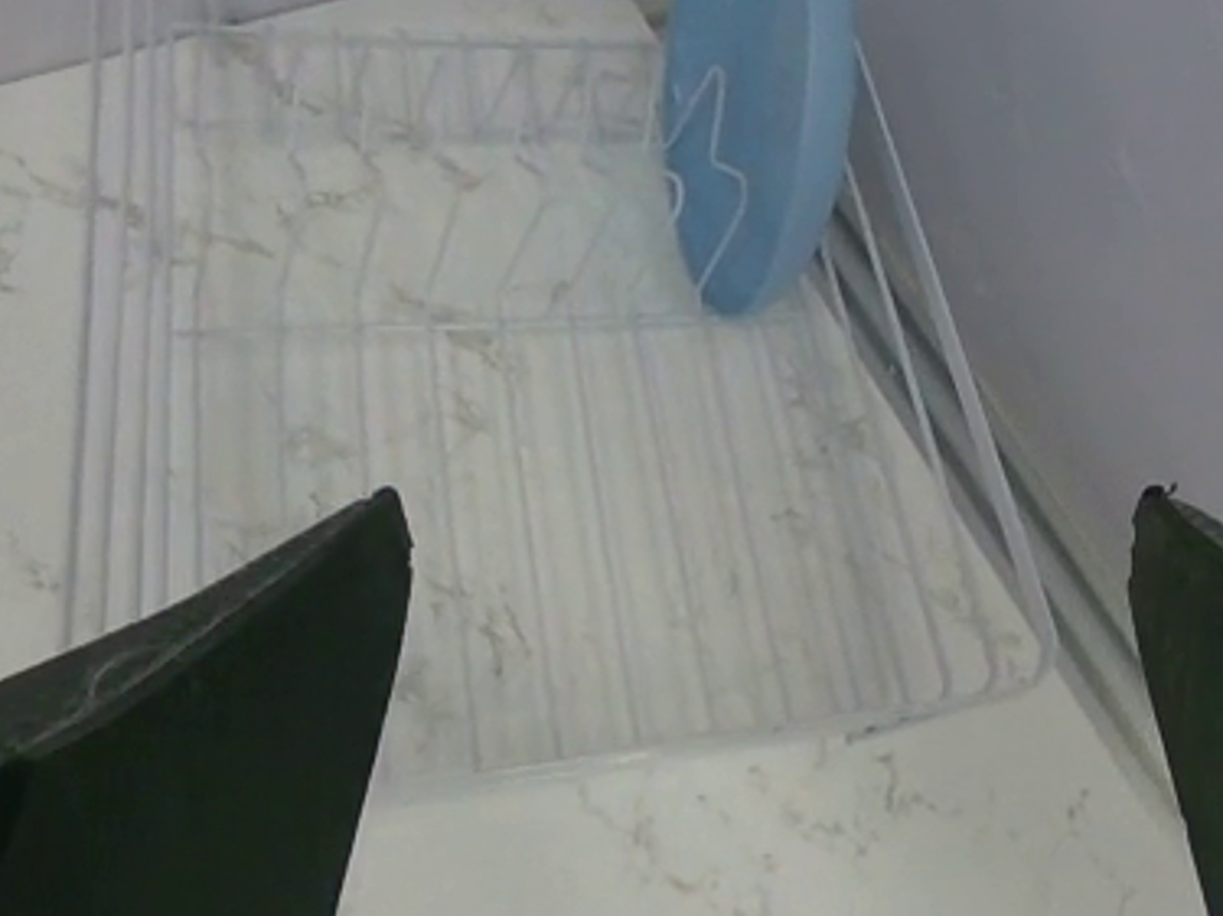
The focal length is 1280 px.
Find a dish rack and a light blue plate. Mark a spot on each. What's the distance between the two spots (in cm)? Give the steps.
Dish rack: pixel (383, 265), depth: about 57.7 cm
Light blue plate: pixel (761, 63), depth: about 53.9 cm
Difference across the image: about 19.1 cm
Depth difference = 57.7 - 53.9 = 3.8 cm
Distance = sqrt(difference across the image^2 + depth difference^2) = sqrt(19.1^2 + 3.8^2) = 19.5 cm
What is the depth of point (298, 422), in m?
0.533
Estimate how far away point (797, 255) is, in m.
0.493
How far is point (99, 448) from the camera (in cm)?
51.1
